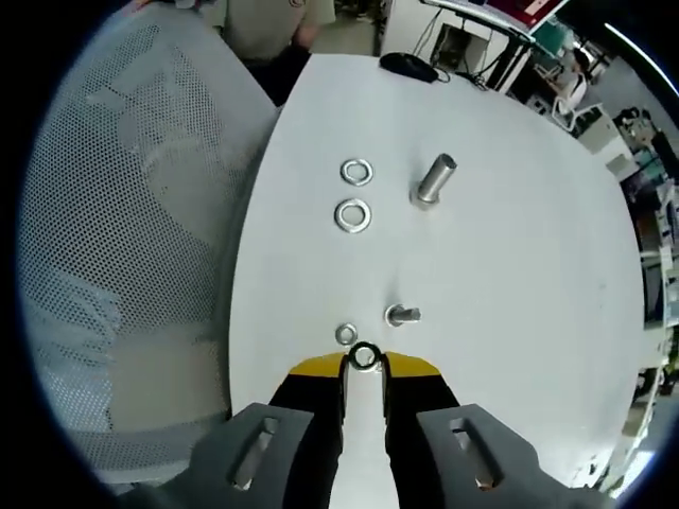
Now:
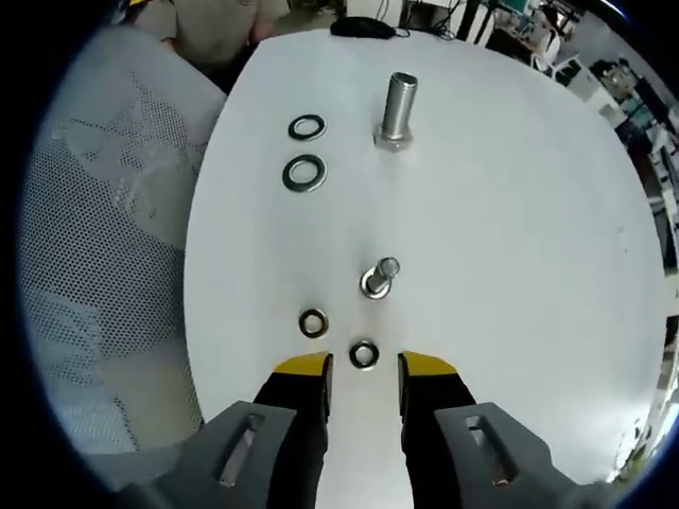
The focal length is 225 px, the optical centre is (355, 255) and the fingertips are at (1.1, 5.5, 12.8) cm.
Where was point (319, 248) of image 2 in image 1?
[358, 281]
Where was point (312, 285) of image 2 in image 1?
[349, 308]
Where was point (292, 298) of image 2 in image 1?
[331, 315]
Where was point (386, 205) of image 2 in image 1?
[412, 255]
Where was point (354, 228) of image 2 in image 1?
[386, 271]
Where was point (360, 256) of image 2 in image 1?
[388, 293]
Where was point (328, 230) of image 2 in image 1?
[366, 268]
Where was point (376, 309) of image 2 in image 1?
[393, 332]
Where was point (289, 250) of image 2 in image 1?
[333, 278]
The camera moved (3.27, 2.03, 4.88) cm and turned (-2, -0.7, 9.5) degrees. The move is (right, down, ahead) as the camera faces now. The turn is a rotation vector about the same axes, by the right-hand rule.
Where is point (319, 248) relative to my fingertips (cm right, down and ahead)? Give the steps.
In image 1: (358, 281)
Lens distortion: small
Corrected for the turn = (358, 281) rotated by (2, 0.7, -9.5) degrees = (364, 272)
Disparity in x = 364 - 319 = 45 px
Pixels from centre = 364 - 355 = 9 px
Depth = (focal length * move right - pixels from centre * move ahead) / disparity = (225 * 3.27 - 9 * 4.88) / 45 = (735.75 - 43.92) / 45 = 691.83 / 45 = 15.4 cm
Right of the camera = (x - centre x) * depth / focal length = (319 - 355) * 15.4 / 225 = -2.5 cm
Down from the camera = (y - centre y) * depth / focal length = (248 - 255) * 15.4 / 225 = -0.5 cm
Offset = (right, down, depth) - fingertips = (-2.5, -0.5, 15.4) - (1.1, 5.5, 12.8) = (-3.6, -6.0, 2.6) cm
Is that point where the fingertips would close? no
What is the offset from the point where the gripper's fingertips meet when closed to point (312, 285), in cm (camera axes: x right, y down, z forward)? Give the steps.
In image 1: (349, 308)
Lens distortion: small
Corrected for the turn = (349, 308) rotated by (2, 0.7, -9.5) degrees = (360, 300)
Disparity in x = 360 - 312 = 48 px
Pixels from centre = 360 - 355 = 5 px
Depth = (focal length * move right - pixels from centre * move ahead) / disparity = (225 * 3.27 - 5 * 4.88) / 48 = (735.75 - 24.4) / 48 = 711.35 / 48 = 14.8 cm
Right of the camera = (x - centre x) * depth / focal length = (312 - 355) * 14.8 / 225 = -2.8 cm
Down from the camera = (y - centre y) * depth / focal length = (285 - 255) * 14.8 / 225 = 2.0 cm
Offset = (right, down, depth) - fingertips = (-2.8, 2.0, 14.8) - (1.1, 5.5, 12.8) = (-3.9, -3.5, 2.0) cm
Is that point where the fingertips would close? no
